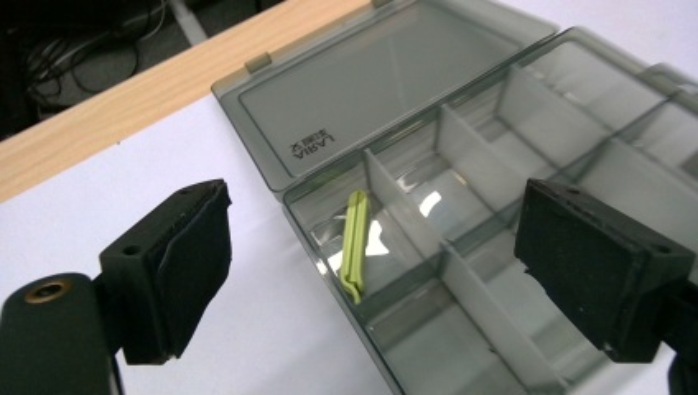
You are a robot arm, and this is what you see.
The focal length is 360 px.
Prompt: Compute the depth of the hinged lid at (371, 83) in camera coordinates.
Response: The hinged lid at (371, 83) sits about 24.7 centimeters away.

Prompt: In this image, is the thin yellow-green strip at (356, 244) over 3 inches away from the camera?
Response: yes

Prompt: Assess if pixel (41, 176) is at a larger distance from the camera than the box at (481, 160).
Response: yes

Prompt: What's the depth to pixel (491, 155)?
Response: About 17.0 centimeters.

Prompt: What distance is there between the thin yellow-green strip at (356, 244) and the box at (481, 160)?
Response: Roughly 7.7 centimeters in a straight line.

